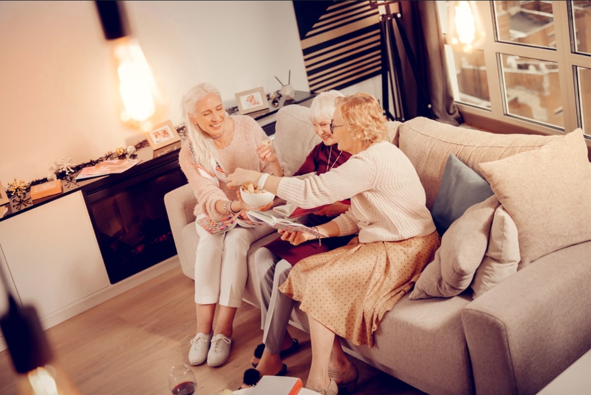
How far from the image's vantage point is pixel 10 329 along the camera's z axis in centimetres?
341

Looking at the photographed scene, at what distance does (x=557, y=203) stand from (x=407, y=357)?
0.74 metres

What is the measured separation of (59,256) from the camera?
3.47m

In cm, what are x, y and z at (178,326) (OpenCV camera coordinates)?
(-64, 70, 328)

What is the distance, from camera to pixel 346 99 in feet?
7.67

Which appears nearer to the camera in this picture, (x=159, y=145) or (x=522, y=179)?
(x=522, y=179)

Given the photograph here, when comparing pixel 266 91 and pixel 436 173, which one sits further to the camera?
pixel 266 91

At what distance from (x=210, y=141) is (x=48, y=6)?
1456 mm

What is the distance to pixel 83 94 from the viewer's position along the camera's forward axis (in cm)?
374

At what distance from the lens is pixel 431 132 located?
8.51 feet

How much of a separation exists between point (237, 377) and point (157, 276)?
137 centimetres

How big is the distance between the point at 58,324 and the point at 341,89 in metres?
2.81

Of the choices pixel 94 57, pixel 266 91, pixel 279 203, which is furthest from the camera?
pixel 266 91

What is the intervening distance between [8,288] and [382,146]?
2.31 m

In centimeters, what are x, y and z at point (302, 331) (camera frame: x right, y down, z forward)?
(3, 66, 294)

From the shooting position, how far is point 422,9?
4.62m

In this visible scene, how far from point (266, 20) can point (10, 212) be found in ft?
7.45

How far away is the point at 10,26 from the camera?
11.3ft

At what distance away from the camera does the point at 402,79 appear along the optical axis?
189 inches

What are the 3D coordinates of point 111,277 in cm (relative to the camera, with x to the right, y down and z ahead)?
(-113, 49, 368)

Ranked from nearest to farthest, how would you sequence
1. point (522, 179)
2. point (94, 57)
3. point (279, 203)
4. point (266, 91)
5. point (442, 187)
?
point (522, 179)
point (442, 187)
point (279, 203)
point (94, 57)
point (266, 91)

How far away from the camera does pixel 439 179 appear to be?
250cm

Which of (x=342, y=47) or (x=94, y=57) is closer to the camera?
(x=94, y=57)
